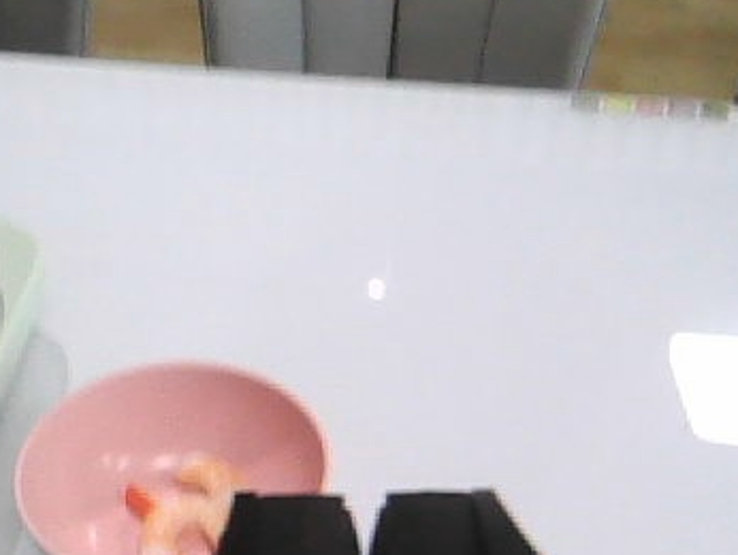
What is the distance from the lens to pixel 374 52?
1.379 meters

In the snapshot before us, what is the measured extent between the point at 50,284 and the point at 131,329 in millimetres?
67

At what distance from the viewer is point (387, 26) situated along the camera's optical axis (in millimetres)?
1372

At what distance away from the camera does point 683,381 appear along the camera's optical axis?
622 millimetres

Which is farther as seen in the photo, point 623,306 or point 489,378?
point 623,306

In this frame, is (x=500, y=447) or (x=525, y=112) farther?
(x=525, y=112)

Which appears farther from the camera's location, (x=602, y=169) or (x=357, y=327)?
(x=602, y=169)

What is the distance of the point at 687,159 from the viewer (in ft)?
2.785

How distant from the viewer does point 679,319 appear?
0.670 meters

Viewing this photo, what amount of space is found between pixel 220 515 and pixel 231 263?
230 mm

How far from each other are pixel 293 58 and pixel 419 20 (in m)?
0.171

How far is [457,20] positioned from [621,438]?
34.32 inches

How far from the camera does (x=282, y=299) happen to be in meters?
0.651

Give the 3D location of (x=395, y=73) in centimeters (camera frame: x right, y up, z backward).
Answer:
(3.5, 27.1, -140.0)

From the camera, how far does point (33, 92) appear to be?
85.1cm

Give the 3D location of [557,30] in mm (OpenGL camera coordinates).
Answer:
(224, 292, -1257)

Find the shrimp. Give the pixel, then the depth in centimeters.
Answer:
[178, 509], 48.3 centimeters

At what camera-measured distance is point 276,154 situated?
0.801 meters
